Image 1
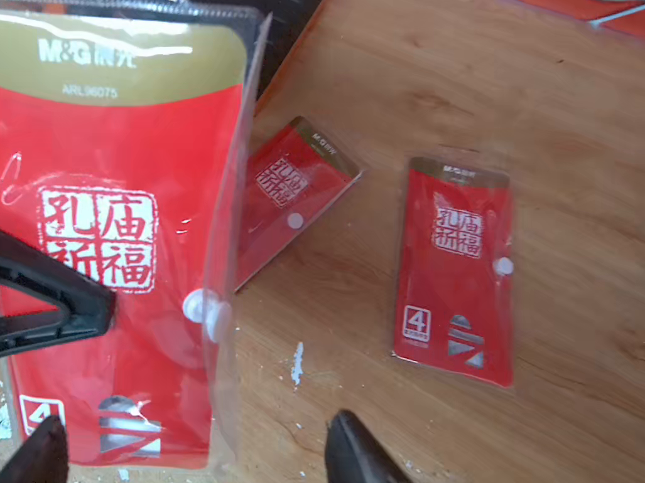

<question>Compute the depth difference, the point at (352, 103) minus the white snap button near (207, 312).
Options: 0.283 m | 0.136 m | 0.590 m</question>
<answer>0.283 m</answer>
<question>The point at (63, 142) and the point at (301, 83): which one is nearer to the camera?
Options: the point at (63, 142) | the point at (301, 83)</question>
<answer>the point at (63, 142)</answer>
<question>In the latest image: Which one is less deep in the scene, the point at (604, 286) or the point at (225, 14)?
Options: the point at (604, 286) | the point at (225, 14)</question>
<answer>the point at (225, 14)</answer>
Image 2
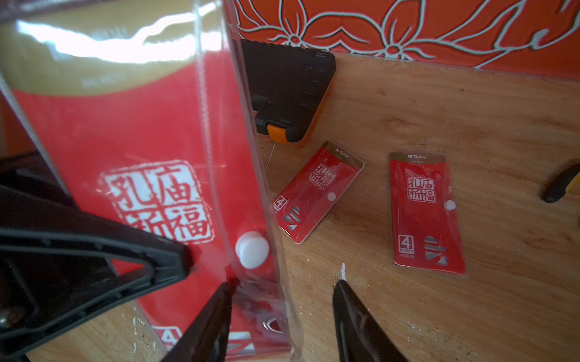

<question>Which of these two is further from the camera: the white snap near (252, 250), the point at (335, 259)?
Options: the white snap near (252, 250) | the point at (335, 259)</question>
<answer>the point at (335, 259)</answer>
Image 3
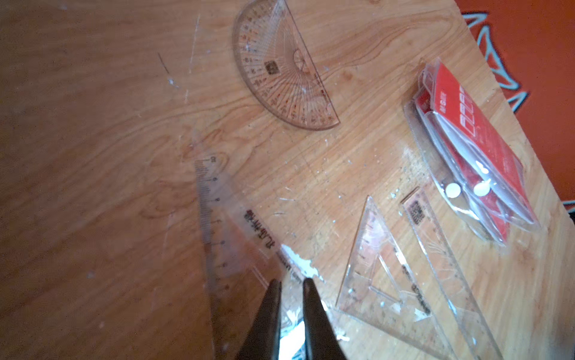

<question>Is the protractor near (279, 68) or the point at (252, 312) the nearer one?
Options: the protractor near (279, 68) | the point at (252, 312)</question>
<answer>the point at (252, 312)</answer>
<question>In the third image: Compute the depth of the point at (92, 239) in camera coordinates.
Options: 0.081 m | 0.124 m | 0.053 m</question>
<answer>0.081 m</answer>
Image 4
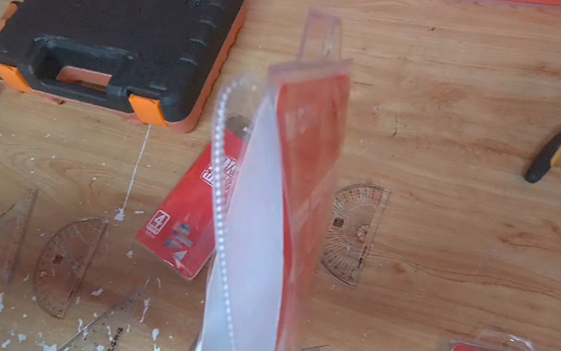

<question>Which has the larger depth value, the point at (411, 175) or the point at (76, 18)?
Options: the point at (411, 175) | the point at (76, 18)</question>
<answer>the point at (76, 18)</answer>
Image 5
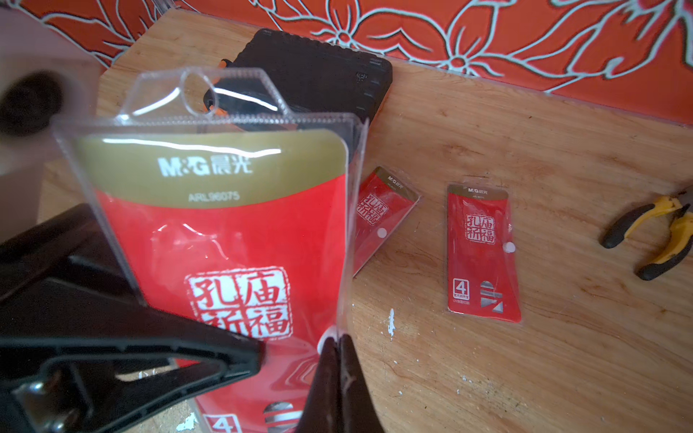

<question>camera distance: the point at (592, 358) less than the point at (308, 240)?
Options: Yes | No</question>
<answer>No</answer>
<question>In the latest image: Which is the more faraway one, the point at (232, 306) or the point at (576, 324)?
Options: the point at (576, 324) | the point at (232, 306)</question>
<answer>the point at (576, 324)</answer>
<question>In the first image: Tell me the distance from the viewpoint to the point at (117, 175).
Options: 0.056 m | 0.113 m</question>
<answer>0.113 m</answer>
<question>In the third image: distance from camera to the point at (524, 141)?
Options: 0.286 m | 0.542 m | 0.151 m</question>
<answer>0.286 m</answer>
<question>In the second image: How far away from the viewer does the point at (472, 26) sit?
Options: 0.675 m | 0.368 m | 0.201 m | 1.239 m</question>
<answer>0.368 m</answer>
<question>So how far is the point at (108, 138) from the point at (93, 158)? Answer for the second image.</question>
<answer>0.011 m.</answer>
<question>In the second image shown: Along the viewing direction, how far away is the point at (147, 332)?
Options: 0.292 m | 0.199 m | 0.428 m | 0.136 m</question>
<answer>0.292 m</answer>
